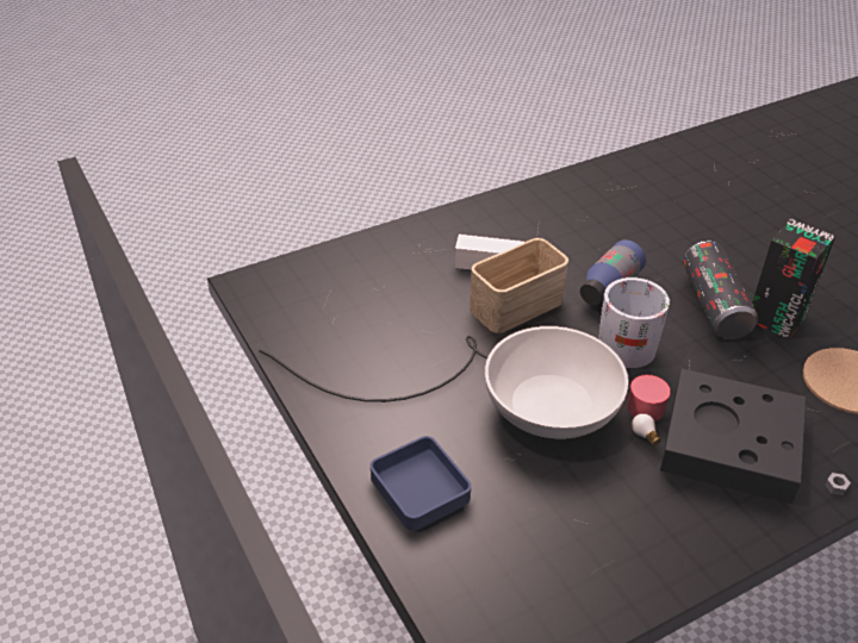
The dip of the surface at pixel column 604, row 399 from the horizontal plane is 42 deg.
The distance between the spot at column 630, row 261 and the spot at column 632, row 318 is 156mm.
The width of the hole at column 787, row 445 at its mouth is 13mm.
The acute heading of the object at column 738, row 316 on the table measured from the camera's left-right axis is 85 deg.
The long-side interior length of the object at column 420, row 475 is 81mm.
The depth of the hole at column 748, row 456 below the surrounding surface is 8mm.
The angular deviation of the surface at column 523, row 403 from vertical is 90 deg.
